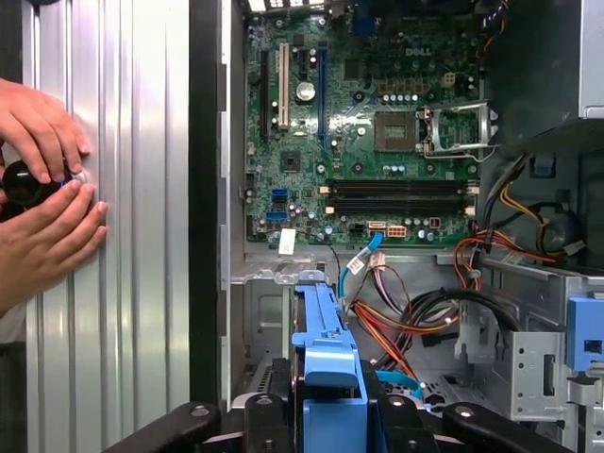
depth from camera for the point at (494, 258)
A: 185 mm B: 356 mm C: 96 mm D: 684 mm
B
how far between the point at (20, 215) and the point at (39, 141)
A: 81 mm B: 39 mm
A
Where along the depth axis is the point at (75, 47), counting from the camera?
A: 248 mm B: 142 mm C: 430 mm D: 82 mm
C
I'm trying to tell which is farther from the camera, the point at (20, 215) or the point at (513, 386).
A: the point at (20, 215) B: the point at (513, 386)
A
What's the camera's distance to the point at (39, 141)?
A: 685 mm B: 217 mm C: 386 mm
C
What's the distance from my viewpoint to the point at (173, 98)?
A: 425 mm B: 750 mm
A
